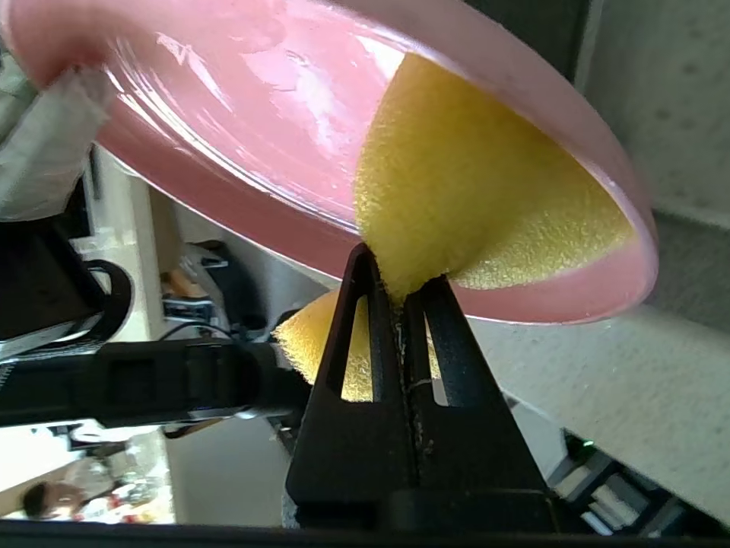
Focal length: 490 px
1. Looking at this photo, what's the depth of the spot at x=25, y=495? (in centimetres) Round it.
about 290 cm
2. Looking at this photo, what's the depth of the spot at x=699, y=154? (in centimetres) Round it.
about 45 cm
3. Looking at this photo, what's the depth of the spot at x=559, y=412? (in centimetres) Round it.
about 35 cm
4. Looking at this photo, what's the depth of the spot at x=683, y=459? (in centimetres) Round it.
about 29 cm
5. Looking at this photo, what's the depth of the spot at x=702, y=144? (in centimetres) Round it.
about 44 cm
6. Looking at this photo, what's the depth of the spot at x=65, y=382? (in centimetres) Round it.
about 41 cm
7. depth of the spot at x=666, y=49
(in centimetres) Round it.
about 45 cm
